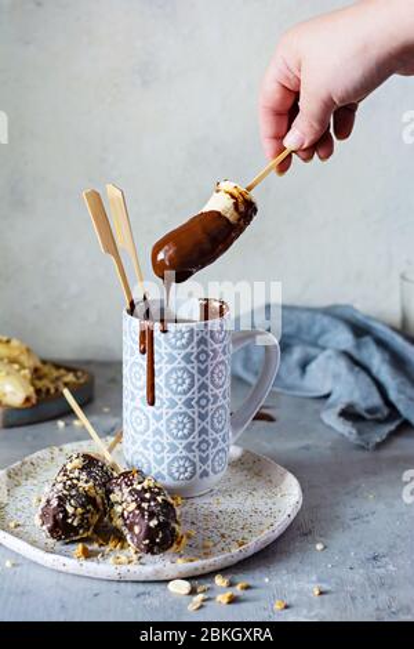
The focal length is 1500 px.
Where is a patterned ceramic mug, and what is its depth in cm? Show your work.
Location: (188, 396)
Endpoints: (170, 489), (210, 300)
Apparent span = √((210 - 170)² + (489 - 300)²) = 193 px
Actual span ≈ 11.7 cm
Distance from the camera = focal length × actual span / apparent span = 1500 × 11.7 / 193 = 90.9 cm
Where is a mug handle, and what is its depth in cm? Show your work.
Location: (261, 381)
Endpoints: (233, 442), (264, 332)
Apparent span = √((264 - 233)² + (442 - 332)²) = 114 px
Actual span ≈ 7.4 cm
Distance from the camera = focal length × actual span / apparent span = 1500 × 7.4 / 114 = 97.4 cm
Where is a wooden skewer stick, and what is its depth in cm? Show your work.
Location: (108, 240)
Endpoints: (89, 189), (133, 310)
Apparent span = √((133 - 89)² + (310 - 189)²) = 129 px
Actual span ≈ 7.8 cm
Distance from the camera = focal length × actual span / apparent span = 1500 × 7.8 / 129 = 90.7 cm
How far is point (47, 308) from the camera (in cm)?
125.0
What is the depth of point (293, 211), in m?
1.222
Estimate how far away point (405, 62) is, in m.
0.877
